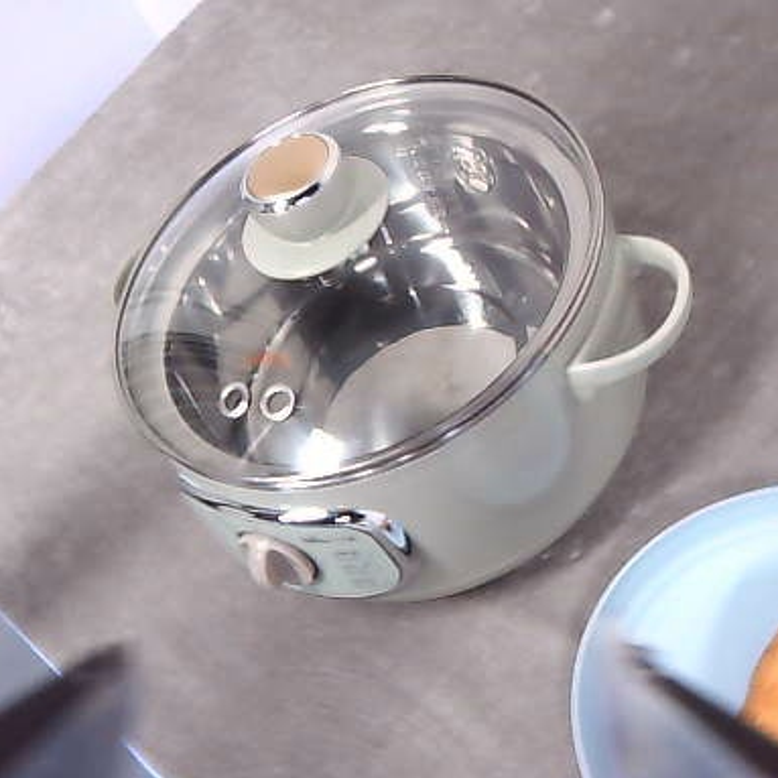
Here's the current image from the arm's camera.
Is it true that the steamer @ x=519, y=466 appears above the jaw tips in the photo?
yes
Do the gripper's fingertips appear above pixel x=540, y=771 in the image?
yes
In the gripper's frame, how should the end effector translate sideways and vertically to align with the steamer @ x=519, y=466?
right 63 millimetres, down 61 millimetres
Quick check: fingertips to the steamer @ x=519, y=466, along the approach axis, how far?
approximately 249 millimetres
